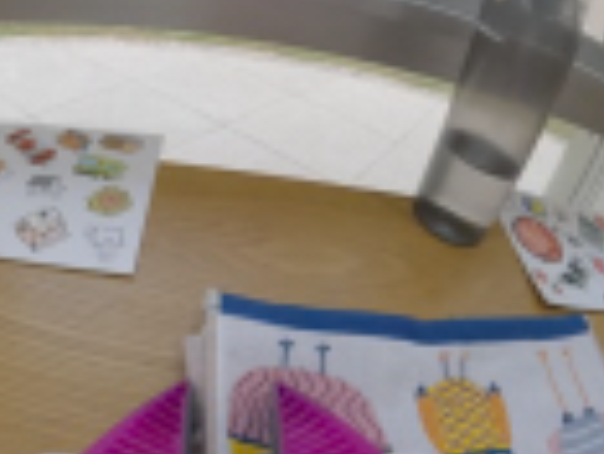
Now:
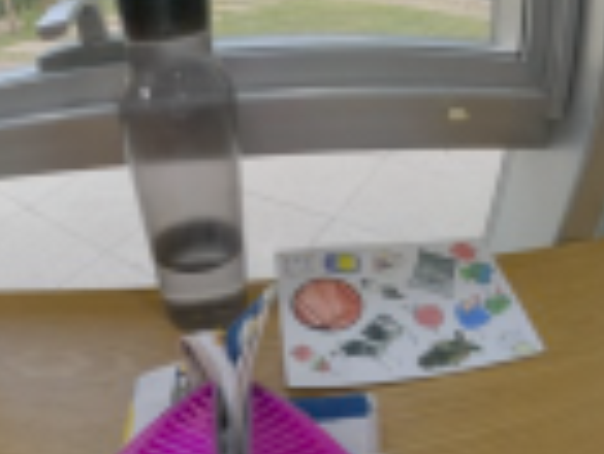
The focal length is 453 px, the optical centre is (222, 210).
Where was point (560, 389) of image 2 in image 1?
out of view
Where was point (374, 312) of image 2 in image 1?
[569, 253]
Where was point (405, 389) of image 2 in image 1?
[603, 318]
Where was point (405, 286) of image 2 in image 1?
[579, 238]
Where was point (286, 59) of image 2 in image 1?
hidden
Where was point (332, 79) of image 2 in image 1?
hidden
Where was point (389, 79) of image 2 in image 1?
[589, 64]
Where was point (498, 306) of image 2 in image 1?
out of view
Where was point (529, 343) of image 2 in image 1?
out of view
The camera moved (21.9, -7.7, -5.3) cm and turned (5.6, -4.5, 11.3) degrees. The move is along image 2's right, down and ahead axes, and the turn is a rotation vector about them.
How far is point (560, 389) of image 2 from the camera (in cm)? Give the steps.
Match in image 1: out of view, so can't triangulate
Estimated depth ~ 24.3 cm
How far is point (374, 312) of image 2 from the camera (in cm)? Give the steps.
Match in image 1: (569, 253)
Lens distortion: too large to triangulate
Estimated depth ~ 33.9 cm
